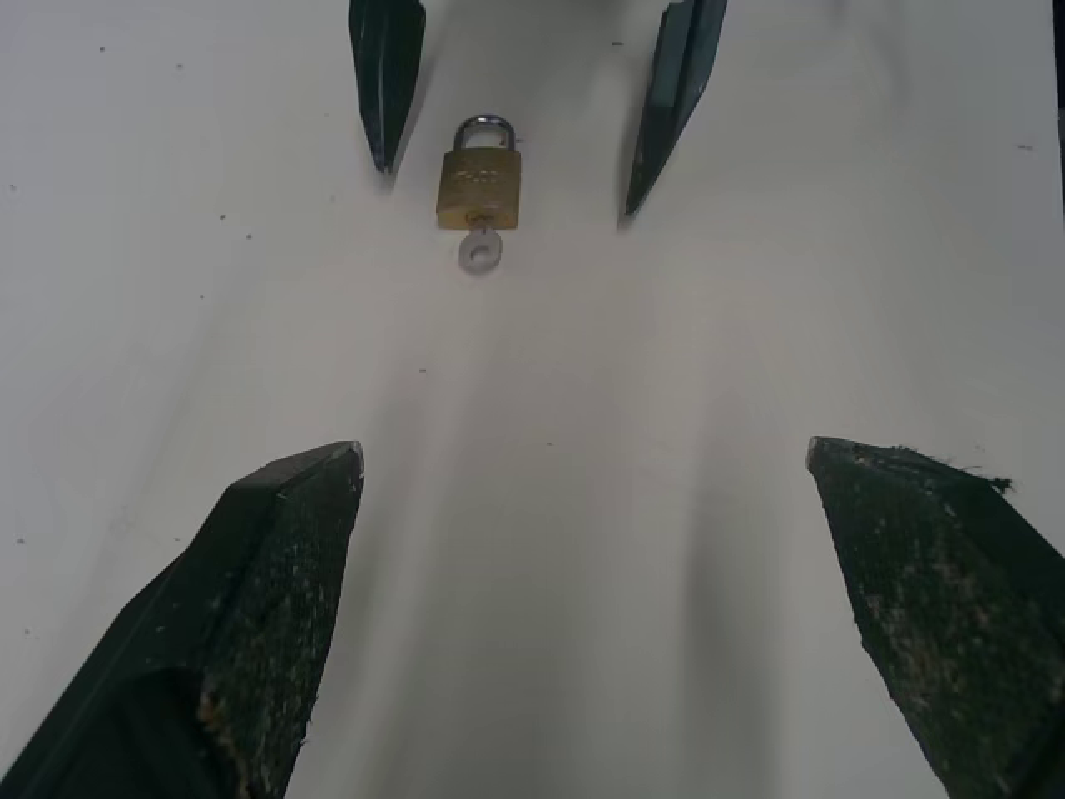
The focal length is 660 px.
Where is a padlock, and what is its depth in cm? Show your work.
Position in the image: (478, 198)
Edge pixels: (443, 172), (520, 172)
Apparent span = 520 - 443 = 77 px
True span ≈ 2.2 cm
Distance = focal length × true span / apparent span = 660 × 2.2 / 77 = 18.9 cm
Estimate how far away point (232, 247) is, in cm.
18.8
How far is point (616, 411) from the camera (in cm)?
16.4
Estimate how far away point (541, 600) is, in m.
0.15
